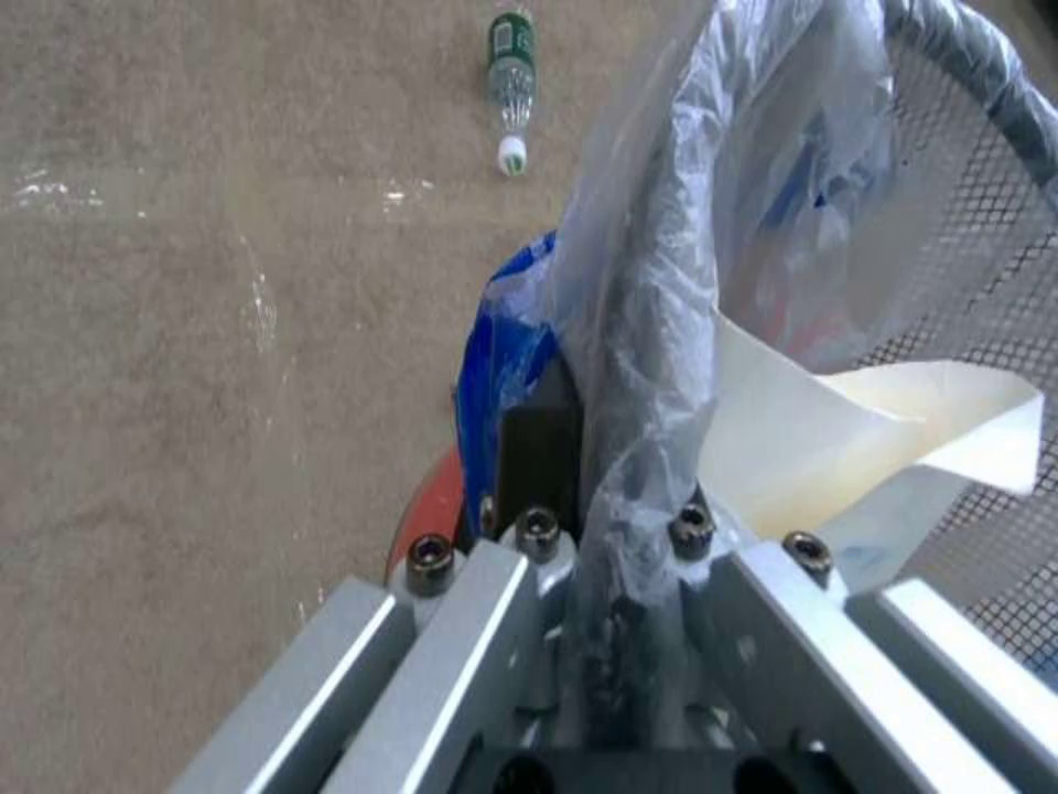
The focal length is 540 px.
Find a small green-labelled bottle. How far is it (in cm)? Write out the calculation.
Position in the image: (511, 87)
Edge pixels: (489, 92), (535, 92)
Apparent span = 535 - 489 = 46 px
Real span: about 5.4 cm
Distance = focal length * real span / apparent span = 540 * 5.4 / 46 = 63.4 cm
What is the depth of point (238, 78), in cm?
54.4
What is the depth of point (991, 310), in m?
0.169
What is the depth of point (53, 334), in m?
0.408
